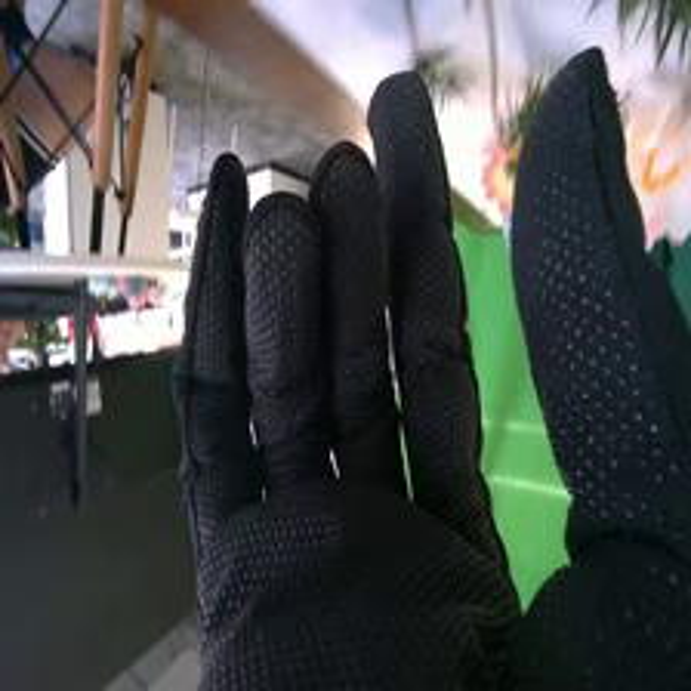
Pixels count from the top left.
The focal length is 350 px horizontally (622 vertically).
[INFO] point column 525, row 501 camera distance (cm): 129.3
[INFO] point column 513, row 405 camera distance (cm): 130.2
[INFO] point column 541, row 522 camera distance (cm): 127.1
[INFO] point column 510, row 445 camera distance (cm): 131.2
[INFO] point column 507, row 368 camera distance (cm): 130.8
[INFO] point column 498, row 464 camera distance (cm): 133.2
